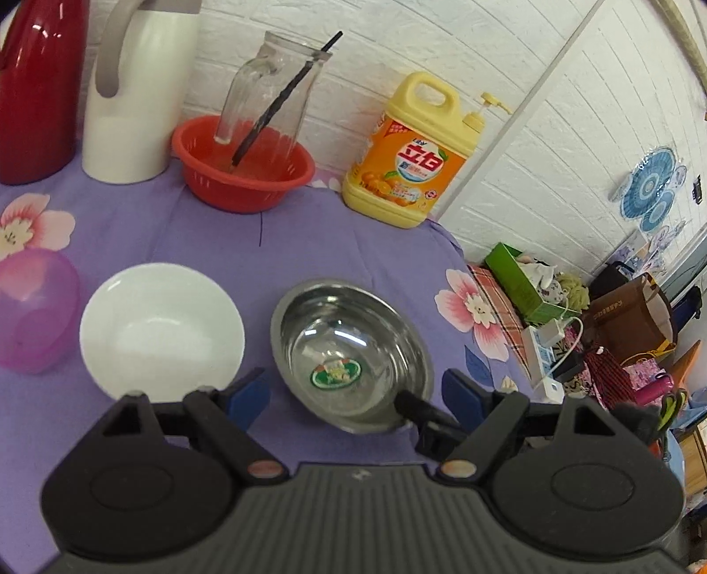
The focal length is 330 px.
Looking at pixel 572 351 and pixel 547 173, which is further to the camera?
pixel 547 173

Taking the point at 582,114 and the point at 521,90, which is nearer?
the point at 521,90

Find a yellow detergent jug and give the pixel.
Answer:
[411, 154]

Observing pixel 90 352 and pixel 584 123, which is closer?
pixel 90 352

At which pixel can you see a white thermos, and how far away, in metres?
(137, 97), 0.243 metres

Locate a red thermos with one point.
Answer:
(35, 88)

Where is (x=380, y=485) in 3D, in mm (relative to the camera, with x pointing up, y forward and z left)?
(-38, 54, -5)

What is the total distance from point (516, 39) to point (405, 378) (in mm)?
567

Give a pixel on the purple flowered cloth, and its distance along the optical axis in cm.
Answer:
(354,247), 42.9 cm

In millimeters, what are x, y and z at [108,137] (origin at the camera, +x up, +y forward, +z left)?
(165, 259, 271)

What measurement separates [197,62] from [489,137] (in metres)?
0.53

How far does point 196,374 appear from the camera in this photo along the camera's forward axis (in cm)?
20.9

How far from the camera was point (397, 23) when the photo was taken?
365 millimetres

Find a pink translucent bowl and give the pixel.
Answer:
[35, 309]

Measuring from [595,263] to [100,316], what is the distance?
138.1cm

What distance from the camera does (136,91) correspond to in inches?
9.36

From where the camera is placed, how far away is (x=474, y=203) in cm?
67.7

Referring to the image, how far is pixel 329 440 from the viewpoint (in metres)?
0.24

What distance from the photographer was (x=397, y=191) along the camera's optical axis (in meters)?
0.47

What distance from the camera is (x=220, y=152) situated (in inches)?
13.55

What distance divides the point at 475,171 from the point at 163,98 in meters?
0.56

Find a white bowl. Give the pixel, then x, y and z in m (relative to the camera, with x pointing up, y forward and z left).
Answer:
[161,329], at (-0.031, 0.217, 0.144)

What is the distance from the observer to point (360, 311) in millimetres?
302
